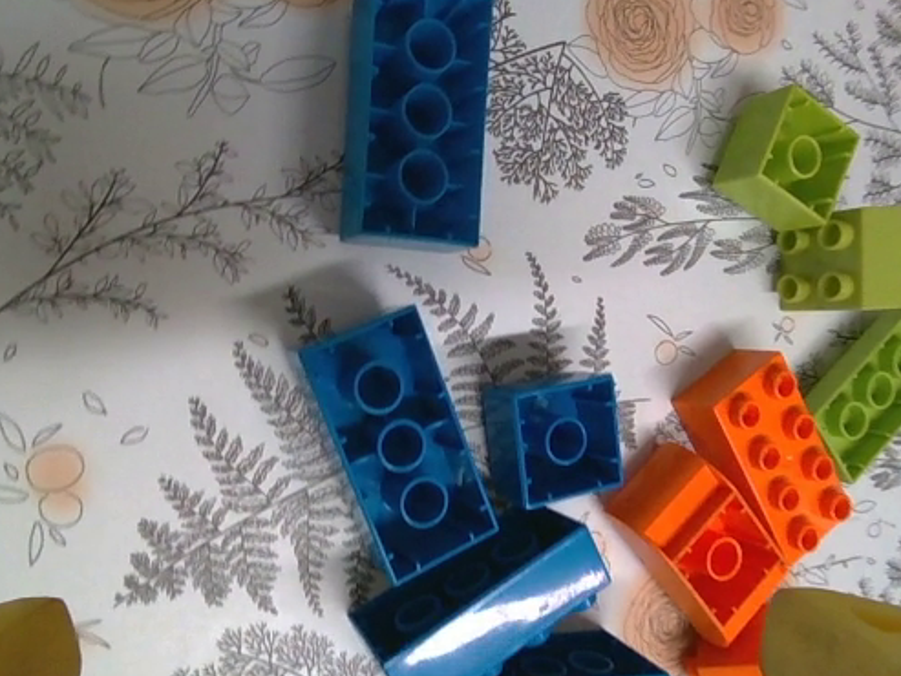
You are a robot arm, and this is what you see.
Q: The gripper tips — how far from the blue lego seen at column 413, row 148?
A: 12.2 cm
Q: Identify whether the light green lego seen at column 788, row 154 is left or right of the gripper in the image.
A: right
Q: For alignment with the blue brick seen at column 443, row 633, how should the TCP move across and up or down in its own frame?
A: right by 0.7 cm, down by 6.3 cm
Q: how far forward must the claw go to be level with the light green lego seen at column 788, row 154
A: 15.2 cm
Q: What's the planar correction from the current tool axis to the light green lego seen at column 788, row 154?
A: right by 11.4 cm, up by 3.6 cm
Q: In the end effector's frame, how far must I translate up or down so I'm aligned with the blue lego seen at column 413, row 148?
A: up by 4.3 cm
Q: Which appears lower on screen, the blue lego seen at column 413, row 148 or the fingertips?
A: the fingertips
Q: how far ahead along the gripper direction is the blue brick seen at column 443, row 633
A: 5.8 cm
